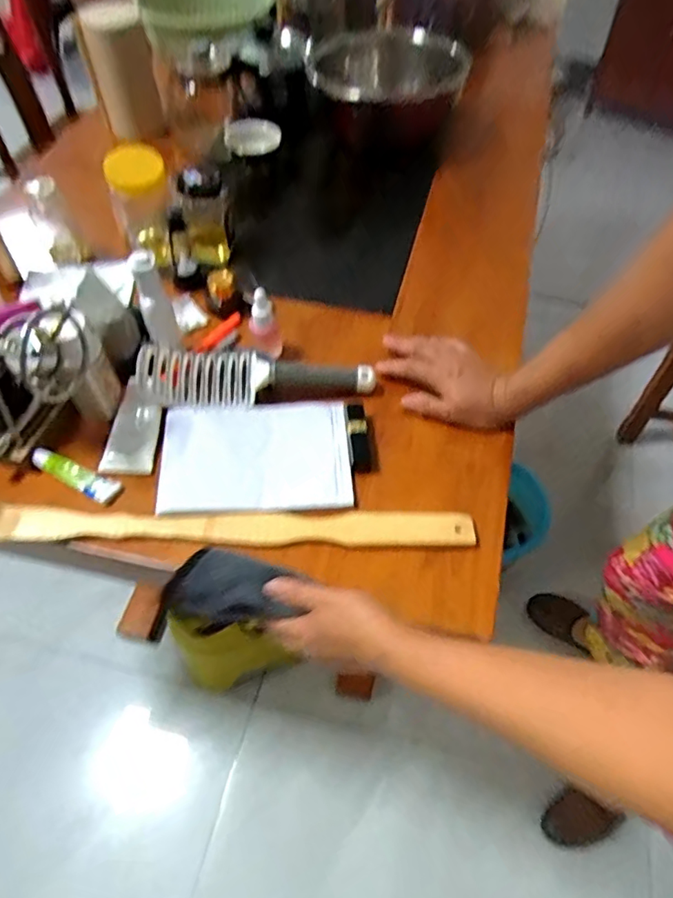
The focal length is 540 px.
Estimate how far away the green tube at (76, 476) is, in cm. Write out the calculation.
Edges: (31, 455), (118, 496)
Real span parallel to the image plane ≈ 9.5 cm
Span in the image = √((118 - 31)² + (496 - 455)²) = 96 px
Distance = focal length × real span / span in the image = 540 × 9.5 / 96 = 53.4 cm
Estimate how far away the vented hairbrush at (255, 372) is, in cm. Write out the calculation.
Edges: (133, 375), (377, 387)
Real span parallel to the image plane ≈ 26.9 cm
Span in the image = √((377 - 133)² + (387 - 375)²) = 244 px
Distance = focal length × real span / span in the image = 540 × 26.9 / 244 = 59.5 cm
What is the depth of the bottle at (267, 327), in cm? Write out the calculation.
Edges: (256, 288), (276, 359)
Real span parallel to the image plane ≈ 8.4 cm
Span in the image = √((276 - 256)² + (359 - 288)²) = 74 px
Distance = focal length × real span / span in the image = 540 × 8.4 / 74 = 61.3 cm
